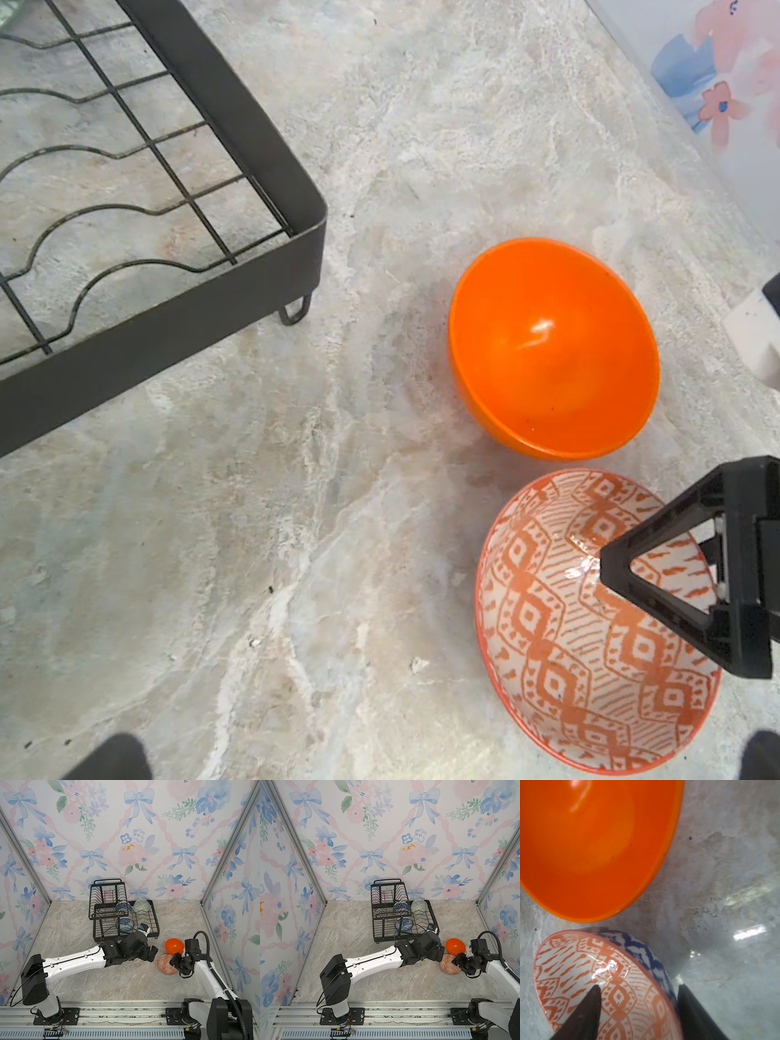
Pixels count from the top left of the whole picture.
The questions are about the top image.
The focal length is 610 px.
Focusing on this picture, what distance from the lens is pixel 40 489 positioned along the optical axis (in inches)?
11.00

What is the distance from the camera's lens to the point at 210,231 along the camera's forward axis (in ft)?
1.043

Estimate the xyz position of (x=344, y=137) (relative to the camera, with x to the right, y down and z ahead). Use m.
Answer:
(-0.026, -0.146, 0.390)

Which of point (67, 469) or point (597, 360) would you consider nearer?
point (67, 469)

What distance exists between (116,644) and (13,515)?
0.227ft

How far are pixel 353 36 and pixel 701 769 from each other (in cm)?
46.0

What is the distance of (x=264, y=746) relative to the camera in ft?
0.843

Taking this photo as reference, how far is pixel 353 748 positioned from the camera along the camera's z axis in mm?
262

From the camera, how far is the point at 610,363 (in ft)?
1.064

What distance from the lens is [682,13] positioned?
1.671ft

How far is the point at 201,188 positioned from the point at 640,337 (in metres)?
0.242

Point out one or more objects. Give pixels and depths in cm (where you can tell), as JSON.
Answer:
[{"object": "patterned bowl", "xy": [578, 640], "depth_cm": 27.6}, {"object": "black wire dish rack", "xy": [154, 37]}, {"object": "plain orange bowl", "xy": [550, 348], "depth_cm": 33.9}]

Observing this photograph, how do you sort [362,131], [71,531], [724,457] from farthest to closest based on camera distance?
[362,131] → [724,457] → [71,531]

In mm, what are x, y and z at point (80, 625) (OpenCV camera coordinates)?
(-127, 92, 262)

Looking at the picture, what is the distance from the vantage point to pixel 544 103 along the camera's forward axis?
44.1 centimetres

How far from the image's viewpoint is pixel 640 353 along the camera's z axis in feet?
1.027

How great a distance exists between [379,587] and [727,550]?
0.158 metres

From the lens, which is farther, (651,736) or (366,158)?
(366,158)
